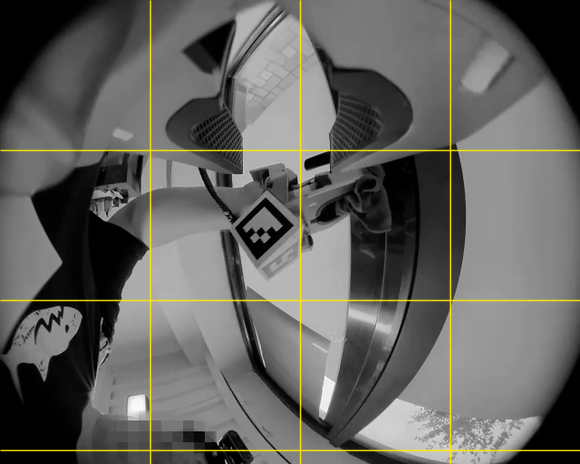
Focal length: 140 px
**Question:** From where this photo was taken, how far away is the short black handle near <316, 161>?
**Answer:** 24.2 centimeters

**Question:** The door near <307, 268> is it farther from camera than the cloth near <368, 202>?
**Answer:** yes

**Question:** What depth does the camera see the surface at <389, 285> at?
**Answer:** 19.0 centimeters

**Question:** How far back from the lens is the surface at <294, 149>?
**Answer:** 37.1 centimeters

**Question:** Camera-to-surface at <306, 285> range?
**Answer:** 41.3 centimeters

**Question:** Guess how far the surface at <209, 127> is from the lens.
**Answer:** 5.4 centimeters

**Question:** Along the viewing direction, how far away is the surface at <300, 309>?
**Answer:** 45.3 centimeters

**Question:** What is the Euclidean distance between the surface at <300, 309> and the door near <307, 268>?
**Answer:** 17.5 centimeters

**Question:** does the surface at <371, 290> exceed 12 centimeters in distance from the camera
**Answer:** yes

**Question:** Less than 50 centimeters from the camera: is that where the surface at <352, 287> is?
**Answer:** yes

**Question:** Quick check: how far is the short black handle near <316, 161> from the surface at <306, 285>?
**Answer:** 34.4 centimeters

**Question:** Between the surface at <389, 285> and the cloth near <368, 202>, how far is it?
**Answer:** 14.4 centimeters

